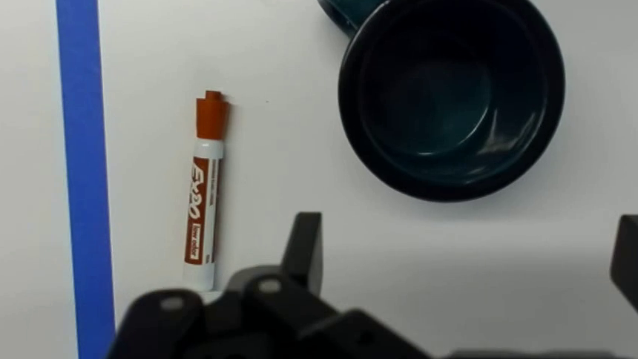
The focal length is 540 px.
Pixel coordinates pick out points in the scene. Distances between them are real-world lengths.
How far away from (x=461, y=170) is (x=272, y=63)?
0.438 ft

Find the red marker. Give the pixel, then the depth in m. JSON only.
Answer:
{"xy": [202, 205], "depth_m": 0.325}

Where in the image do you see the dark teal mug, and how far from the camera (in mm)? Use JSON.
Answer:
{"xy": [434, 94], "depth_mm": 314}

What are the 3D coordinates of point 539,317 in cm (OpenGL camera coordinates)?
(14.4, -9.0, -34.7)

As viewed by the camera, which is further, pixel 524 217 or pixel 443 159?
pixel 524 217

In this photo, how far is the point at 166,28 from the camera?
12.79 inches

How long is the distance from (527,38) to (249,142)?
0.170 metres

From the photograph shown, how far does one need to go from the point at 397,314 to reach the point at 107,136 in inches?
8.22

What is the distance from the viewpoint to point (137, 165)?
0.337 meters

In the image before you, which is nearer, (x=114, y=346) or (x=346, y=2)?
(x=114, y=346)

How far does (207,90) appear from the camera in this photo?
31.8 centimetres

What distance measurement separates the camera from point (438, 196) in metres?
0.251

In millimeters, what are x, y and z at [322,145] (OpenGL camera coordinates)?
(2, 21, -332)

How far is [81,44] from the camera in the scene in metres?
0.328

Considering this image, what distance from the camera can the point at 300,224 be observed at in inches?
5.80

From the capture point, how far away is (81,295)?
1.151 feet

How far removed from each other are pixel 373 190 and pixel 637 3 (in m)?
0.197

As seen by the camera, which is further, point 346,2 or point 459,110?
point 459,110

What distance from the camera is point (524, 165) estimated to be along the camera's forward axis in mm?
243
